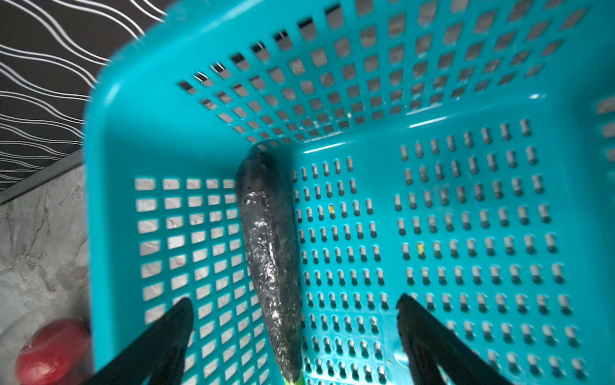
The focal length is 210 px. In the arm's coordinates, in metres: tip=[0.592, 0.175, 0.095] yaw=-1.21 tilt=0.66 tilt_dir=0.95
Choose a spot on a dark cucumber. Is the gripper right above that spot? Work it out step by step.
Dark cucumber: pixel (261, 186)
Spot straight below the gripper: (333, 265)
Error right in the picture ≈ -0.037 m
Error up in the picture ≈ 0.053 m
Picture right, in the arm's axes = (cos(yaw), sin(yaw)) = (cos(-1.21), sin(-1.21)) = (0.353, -0.936)
Picture up, in the arm's axes = (-sin(yaw), cos(yaw)) = (0.936, 0.353)
Move = error right × picture right + error up × picture up = -0.037 × (0.353, -0.936) + 0.053 × (0.936, 0.353) = (0.037, 0.053) m
Target = tip + move = (0.592, 0.175) + (0.037, 0.053) = (0.629, 0.228) m
Distance to move = √(0.037² + 0.053²) = 0.065 m
Lined up (within 0.02 m)? 0.065 ≥ 0.02, so no
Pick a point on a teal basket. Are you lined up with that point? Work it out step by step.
Teal basket: pixel (432, 115)
Spot straight below the gripper: (333, 265)
Error right in the picture ≈ 0.067 m
Error up in the picture ≈ 0.095 m
Picture right, in the arm's axes = (cos(yaw), sin(yaw)) = (cos(-1.21), sin(-1.21)) = (0.353, -0.936)
Picture up, in the arm's axes = (-sin(yaw), cos(yaw)) = (0.936, 0.353)
Move = error right × picture right + error up × picture up = 0.067 × (0.353, -0.936) + 0.095 × (0.936, 0.353) = (0.113, -0.029) m
Target = tip + move = (0.592, 0.175) + (0.113, -0.029) = (0.705, 0.146) m
Distance to move = √(0.113² + (-0.029)²) = 0.117 m
Lined up (within 0.02 m)? 0.117 ≥ 0.02, so no
